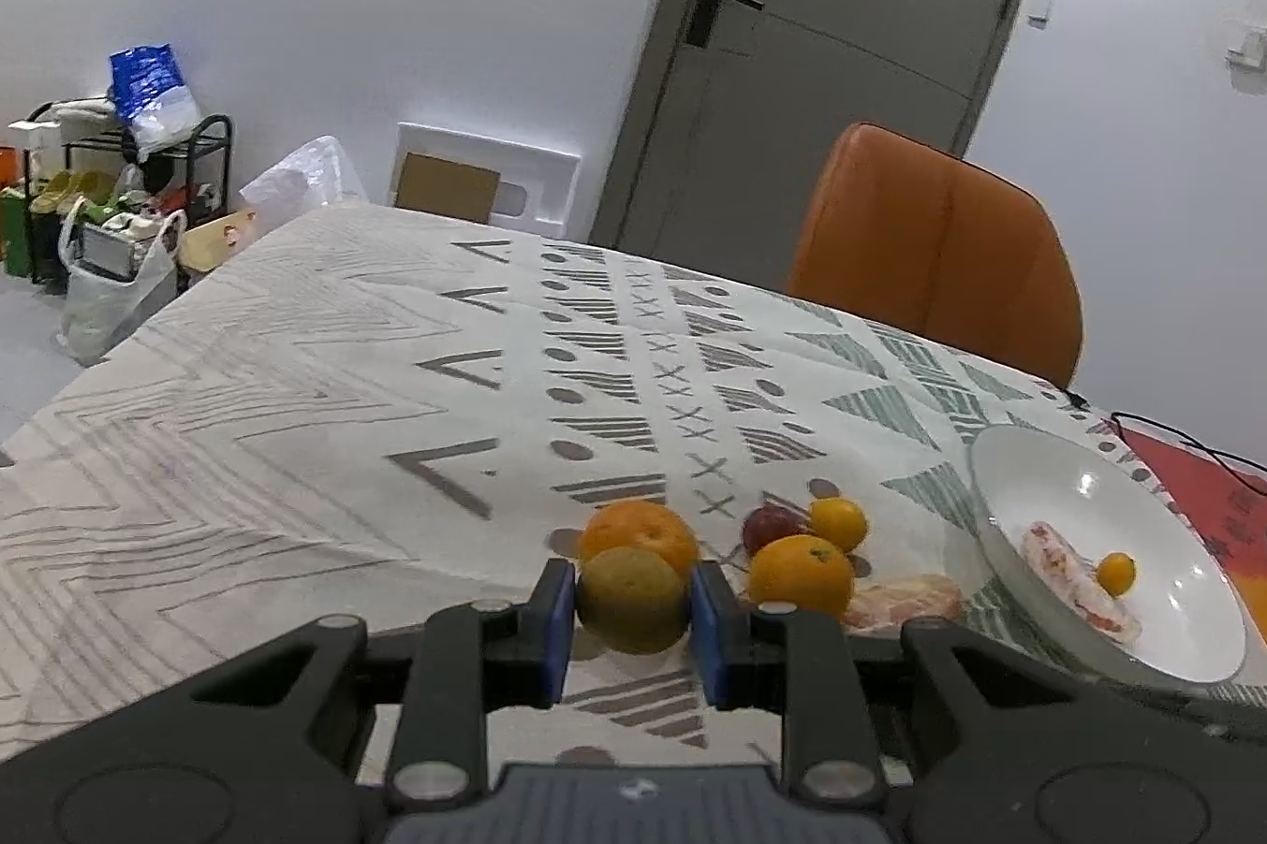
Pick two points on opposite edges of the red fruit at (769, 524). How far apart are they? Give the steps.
Real span ≈ 2.4 cm
Endpoints: (742, 537), (796, 513)
Span in the image = √((796 - 742)² + (537 - 513)²) = 59 px
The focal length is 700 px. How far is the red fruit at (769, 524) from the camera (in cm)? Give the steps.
Distance = focal length · real span / span in the image = 700 · 2.4 / 59 = 28.5 cm
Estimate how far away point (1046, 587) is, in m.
0.251
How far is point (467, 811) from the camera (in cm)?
5.4
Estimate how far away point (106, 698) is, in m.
0.140
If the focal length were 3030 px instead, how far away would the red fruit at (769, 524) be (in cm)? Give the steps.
Distance = focal length · real span / span in the image = 3030 · 2.4 / 59 = 123.3 cm
